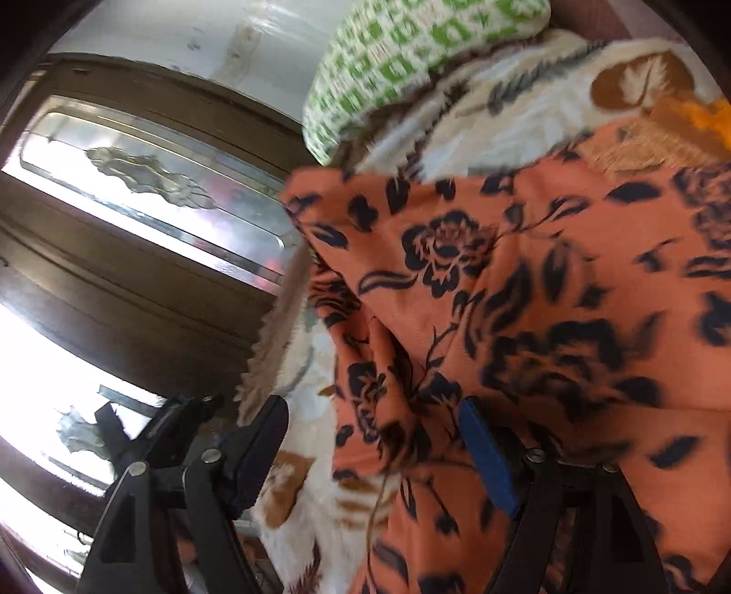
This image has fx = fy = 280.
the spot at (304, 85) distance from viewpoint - 657 mm
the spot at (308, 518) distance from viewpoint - 212 mm
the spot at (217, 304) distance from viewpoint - 698 mm
